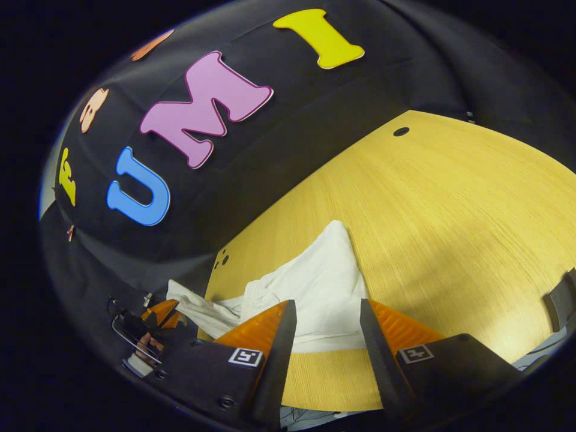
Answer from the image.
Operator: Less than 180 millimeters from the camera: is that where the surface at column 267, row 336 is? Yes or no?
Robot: Yes
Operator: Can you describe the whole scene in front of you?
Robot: My two gripper fingers, dark with orange sides, point toward a light wooden tabletop with a crumpled white cloth on it. Behind the table hangs a black backdrop decorated with large colorful letters. The wide-angle lens leaves the corners of the view dark.
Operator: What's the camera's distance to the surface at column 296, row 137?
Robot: From the look of it, the surface at column 296, row 137 is 578 millimeters from the camera.
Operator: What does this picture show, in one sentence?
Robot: It shows my gripper reaching toward a white cloth on a wooden table, with bright letters on a black backdrop behind it.
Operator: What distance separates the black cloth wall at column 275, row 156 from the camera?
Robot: The camera is separated from the black cloth wall at column 275, row 156 by 621 millimeters.
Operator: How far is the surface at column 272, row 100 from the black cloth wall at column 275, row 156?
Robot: Measured in 3D, the distance from the surface at column 272, row 100 to the black cloth wall at column 275, row 156 is 217 millimeters.
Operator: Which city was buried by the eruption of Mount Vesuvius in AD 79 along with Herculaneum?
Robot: Pompeii
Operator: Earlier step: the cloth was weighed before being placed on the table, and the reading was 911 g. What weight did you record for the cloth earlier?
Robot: 911 g
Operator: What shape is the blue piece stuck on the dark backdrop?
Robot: It is shaped like the letter U.
